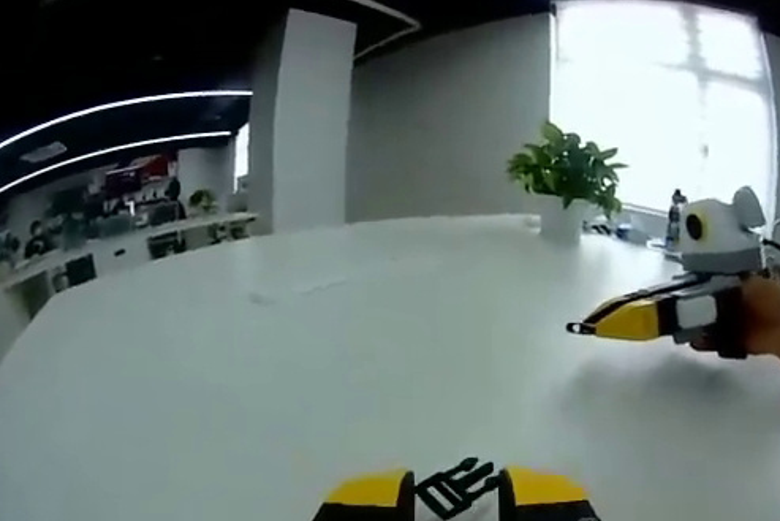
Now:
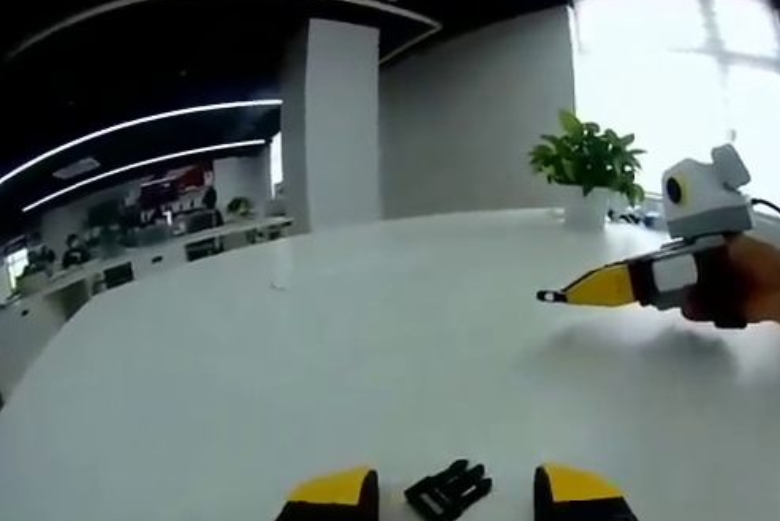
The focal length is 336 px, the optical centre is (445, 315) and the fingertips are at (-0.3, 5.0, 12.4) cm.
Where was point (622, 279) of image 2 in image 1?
[649, 315]
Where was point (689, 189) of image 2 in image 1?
[710, 228]
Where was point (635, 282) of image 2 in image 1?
[661, 319]
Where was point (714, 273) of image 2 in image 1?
[728, 311]
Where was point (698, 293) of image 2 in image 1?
[711, 329]
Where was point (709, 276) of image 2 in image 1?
[724, 314]
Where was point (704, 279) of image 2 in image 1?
[721, 318]
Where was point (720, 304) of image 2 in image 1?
[727, 338]
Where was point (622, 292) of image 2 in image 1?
[648, 327]
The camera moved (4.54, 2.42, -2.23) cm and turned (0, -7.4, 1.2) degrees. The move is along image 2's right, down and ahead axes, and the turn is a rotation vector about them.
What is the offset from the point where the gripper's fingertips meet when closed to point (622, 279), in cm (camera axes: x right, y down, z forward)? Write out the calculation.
In image 1: (649, 315)
Lens distortion: too large to triangulate
Estimated depth ~ 20.3 cm
Right of the camera ~ 11.9 cm
Down from the camera ~ -2.4 cm
From the fingertips = (right, down, depth) - fingertips = (11.9, -2.4, 20.3) - (-0.3, 5.0, 12.4) = (12.2, -7.4, 7.9) cm
Would the fingertips close on that exact spot? no
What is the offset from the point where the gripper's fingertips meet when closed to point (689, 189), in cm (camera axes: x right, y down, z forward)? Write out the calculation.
In image 1: (710, 228)
Lens distortion: too large to triangulate
Estimated depth ~ 19.2 cm
Right of the camera ~ 18.5 cm
Down from the camera ~ -9.6 cm
From the fingertips = (right, down, depth) - fingertips = (18.5, -9.6, 19.2) - (-0.3, 5.0, 12.4) = (18.8, -14.6, 6.8) cm
Would the fingertips close on that exact spot? no
